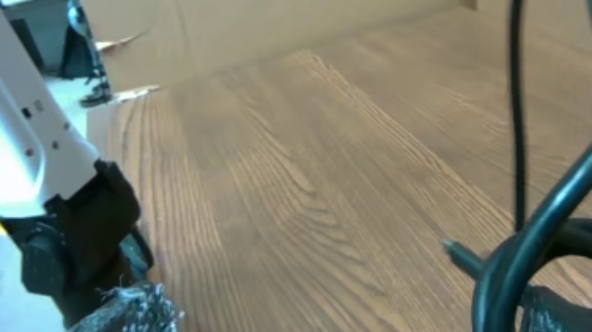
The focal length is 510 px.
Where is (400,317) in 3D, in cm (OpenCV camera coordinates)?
(9.3, 13.2, 45.2)

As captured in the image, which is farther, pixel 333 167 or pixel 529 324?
pixel 333 167

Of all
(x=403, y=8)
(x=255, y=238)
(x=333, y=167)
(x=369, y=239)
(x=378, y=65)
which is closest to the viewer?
(x=369, y=239)

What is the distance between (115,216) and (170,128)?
41.7 centimetres

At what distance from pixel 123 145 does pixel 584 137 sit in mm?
656

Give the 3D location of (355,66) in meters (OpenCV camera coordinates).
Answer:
(0.108, -0.179, 0.907)

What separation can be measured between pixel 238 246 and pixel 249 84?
16.65 inches

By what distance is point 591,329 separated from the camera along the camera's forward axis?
7.3 cm

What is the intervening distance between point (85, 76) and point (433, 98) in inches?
108.09

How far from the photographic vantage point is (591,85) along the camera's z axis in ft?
2.348

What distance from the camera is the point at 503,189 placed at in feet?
1.845

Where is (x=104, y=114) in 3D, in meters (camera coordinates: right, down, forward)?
(-0.326, -0.092, 0.918)

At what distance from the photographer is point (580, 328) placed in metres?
0.073

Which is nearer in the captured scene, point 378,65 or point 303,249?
point 303,249

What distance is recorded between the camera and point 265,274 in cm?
52.8

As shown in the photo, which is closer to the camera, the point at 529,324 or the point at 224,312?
the point at 529,324

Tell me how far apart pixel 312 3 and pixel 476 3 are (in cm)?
37.2

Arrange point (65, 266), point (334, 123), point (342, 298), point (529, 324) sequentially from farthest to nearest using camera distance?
1. point (334, 123)
2. point (342, 298)
3. point (65, 266)
4. point (529, 324)

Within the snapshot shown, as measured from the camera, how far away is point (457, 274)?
479mm

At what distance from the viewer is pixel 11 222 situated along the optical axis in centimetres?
40.1

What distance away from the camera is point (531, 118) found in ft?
2.203

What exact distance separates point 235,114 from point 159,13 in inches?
9.68

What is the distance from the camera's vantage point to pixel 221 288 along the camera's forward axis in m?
0.524
